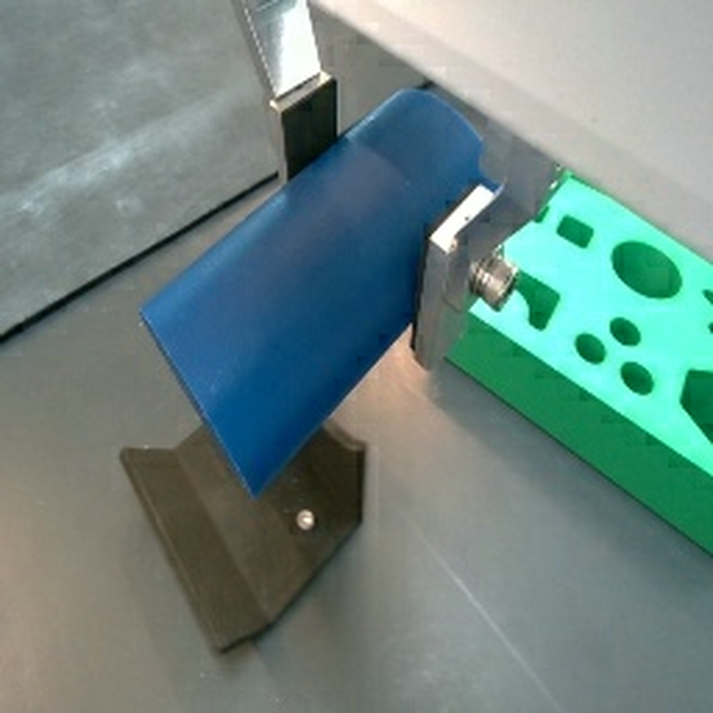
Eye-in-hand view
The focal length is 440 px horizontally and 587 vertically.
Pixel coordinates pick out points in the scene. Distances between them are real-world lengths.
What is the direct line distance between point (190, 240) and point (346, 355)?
13.9 inches.
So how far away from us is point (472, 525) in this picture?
11.5 inches.
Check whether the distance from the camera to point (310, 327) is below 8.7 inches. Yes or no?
Yes.
